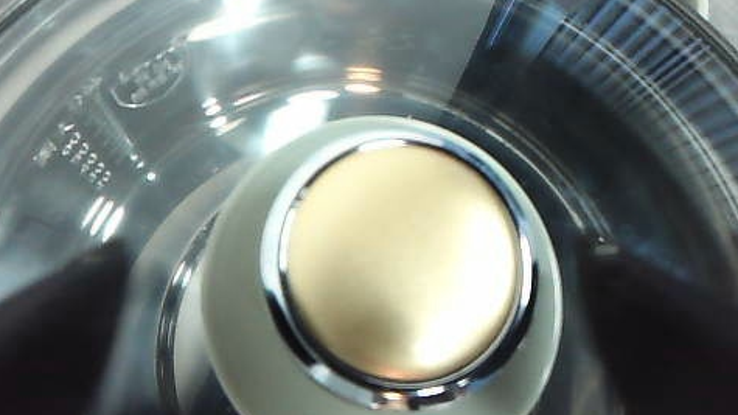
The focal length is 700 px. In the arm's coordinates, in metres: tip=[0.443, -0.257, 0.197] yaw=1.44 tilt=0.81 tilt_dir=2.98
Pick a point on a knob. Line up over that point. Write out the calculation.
Knob: pixel (401, 269)
Going straight down, the gripper lands at: (351, 255)
Offset right in the picture ~ 0.009 m
Offset up in the picture ~ -0.006 m
Picture right, in the arm's axes = (cos(yaw), sin(yaw)) = (cos(1.44), sin(1.44)) = (0.130, 0.991)
Picture up, in the arm's axes = (-sin(yaw), cos(yaw)) = (-0.991, 0.130)
Move = offset right * picture right + offset up * picture up = 0.009 * (0.130, 0.991) + (-0.006) * (-0.991, 0.130) = (0.007, 0.008) m
Goal = tip + move = (0.443, -0.257) + (0.007, 0.008) = (0.450, -0.249) m
Length of the move = sqrt(0.007**2 + 0.008**2) = 0.011 m
Lined up before moving (within 0.02 m)? 0.011 < 0.02, so yes
